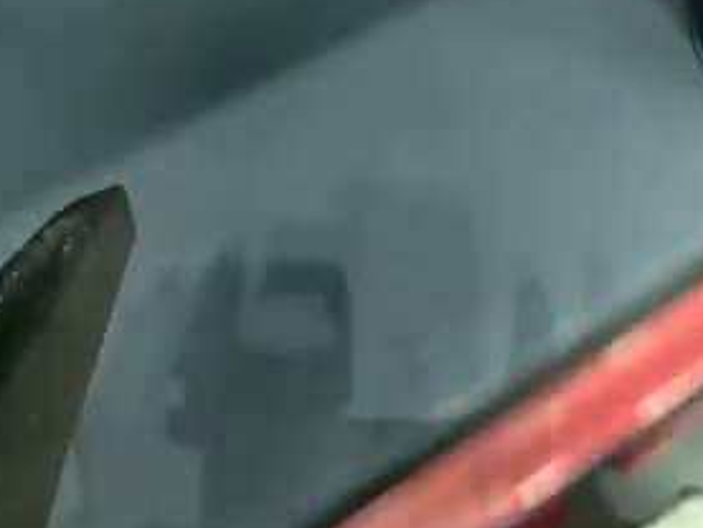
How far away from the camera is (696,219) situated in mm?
258

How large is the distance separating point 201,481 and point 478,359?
8.7 centimetres

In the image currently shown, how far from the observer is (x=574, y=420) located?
0.806 ft

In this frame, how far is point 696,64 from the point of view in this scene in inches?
11.05

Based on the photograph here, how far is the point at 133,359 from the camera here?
24.8 cm

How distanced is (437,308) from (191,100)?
111 mm

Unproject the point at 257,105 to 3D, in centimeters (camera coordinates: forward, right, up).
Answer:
(28.1, -3.1, 5.3)

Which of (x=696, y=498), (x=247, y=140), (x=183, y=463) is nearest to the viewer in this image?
(x=183, y=463)

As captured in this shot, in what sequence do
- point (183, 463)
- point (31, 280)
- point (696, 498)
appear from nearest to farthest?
point (31, 280) → point (183, 463) → point (696, 498)

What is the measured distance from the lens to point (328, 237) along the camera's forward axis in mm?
261

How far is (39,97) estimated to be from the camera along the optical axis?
286mm

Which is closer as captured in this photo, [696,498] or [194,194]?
[194,194]

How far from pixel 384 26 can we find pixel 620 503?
3.068ft

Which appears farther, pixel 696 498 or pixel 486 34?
pixel 696 498

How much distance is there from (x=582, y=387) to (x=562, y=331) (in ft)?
0.06

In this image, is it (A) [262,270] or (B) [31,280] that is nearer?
(B) [31,280]

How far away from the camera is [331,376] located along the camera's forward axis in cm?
24.3

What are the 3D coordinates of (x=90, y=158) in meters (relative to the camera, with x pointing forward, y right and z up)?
(0.276, -0.085, 0.035)

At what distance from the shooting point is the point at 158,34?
0.29 m

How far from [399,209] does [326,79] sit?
55mm

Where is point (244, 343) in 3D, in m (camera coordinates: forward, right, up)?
(0.248, -0.031, -0.024)

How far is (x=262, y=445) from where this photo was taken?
9.30 inches

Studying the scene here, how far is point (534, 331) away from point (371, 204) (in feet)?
0.21
